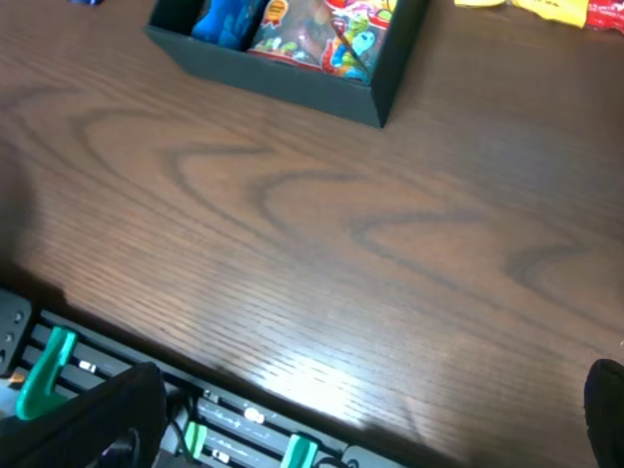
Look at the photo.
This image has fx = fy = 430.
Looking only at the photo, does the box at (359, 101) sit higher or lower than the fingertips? Higher
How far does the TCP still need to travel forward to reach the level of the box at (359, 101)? Approximately 11.3 in
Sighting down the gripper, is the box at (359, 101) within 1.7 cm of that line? Nope
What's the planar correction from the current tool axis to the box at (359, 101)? 0.4 in left, 1.0 in up
